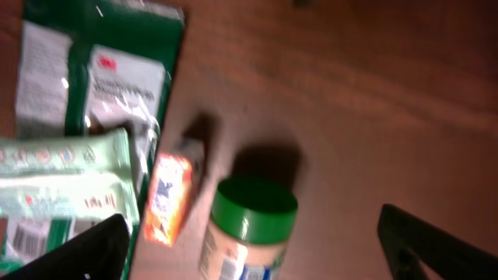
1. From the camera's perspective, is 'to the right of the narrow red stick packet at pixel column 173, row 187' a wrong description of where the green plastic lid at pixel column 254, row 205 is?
no
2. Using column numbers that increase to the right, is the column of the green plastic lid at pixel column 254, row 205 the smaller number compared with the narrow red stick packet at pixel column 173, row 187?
no
